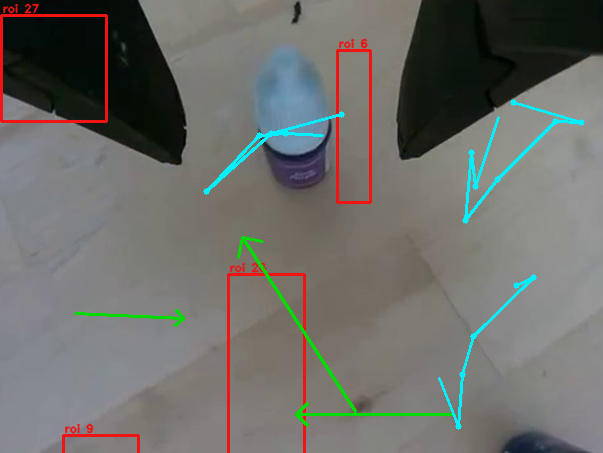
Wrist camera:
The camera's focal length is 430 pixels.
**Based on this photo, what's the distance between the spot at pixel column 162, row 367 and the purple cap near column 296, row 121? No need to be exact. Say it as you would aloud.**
seven centimetres

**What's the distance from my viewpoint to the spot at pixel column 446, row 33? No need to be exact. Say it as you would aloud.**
seven centimetres

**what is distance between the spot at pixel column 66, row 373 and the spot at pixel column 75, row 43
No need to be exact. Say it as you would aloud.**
nine centimetres

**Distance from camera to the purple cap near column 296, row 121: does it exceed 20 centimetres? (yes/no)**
no

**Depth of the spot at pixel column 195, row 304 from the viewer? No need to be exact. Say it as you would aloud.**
twelve centimetres

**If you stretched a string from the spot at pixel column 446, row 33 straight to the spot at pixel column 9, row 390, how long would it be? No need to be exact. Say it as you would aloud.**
thirteen centimetres

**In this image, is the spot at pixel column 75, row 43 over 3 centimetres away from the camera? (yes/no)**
yes

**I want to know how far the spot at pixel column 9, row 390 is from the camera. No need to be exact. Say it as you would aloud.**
twelve centimetres

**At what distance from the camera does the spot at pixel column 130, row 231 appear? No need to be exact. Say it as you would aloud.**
thirteen centimetres

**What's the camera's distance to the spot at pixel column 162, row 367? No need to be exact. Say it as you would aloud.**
eleven centimetres

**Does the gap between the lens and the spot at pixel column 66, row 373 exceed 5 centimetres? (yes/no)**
yes

